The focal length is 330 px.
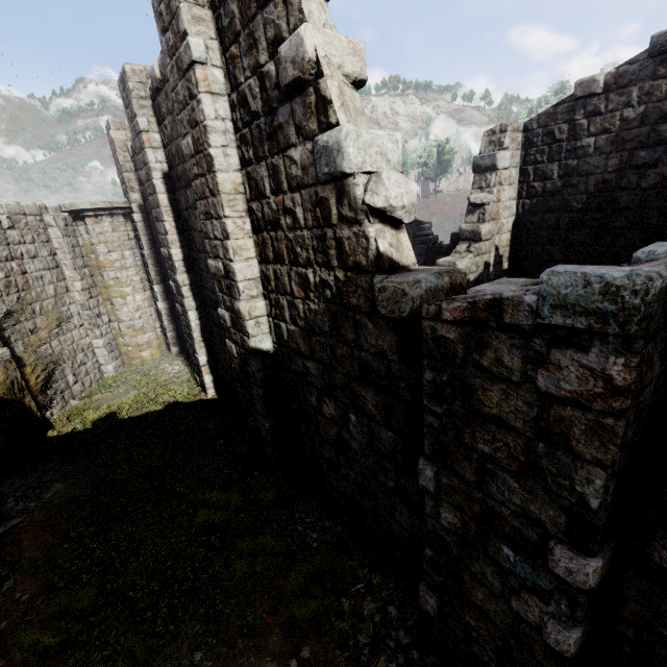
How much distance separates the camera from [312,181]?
3855mm

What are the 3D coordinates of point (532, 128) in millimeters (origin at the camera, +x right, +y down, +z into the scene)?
(5907, -6093, 9922)

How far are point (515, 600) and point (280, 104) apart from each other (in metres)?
5.38

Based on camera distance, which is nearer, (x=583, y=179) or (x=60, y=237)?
(x=583, y=179)

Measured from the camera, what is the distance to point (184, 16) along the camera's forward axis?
438 centimetres

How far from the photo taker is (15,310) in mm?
9289

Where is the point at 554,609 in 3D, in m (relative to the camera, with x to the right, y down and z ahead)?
(1.57, 1.95, 2.36)

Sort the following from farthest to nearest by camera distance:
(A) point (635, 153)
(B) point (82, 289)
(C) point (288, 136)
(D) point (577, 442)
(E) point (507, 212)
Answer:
(B) point (82, 289) > (E) point (507, 212) > (A) point (635, 153) > (C) point (288, 136) > (D) point (577, 442)

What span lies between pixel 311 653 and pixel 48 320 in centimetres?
1163

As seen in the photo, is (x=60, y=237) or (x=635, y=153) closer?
(x=635, y=153)

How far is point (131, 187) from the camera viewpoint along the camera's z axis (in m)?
11.9

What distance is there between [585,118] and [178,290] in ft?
39.2

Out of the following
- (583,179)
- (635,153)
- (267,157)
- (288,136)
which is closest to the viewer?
(288,136)

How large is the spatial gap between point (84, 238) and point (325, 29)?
12.4 metres

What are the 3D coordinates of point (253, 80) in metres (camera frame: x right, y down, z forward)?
(-1.01, -3.20, 4.22)

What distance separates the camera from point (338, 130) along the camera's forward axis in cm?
324

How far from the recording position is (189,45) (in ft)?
14.5

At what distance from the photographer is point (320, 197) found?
3814 millimetres

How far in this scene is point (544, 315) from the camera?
73.0 inches

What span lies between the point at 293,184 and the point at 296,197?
153 millimetres

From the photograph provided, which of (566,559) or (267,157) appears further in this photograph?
(267,157)

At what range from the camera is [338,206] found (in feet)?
11.9

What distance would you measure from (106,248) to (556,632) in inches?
582
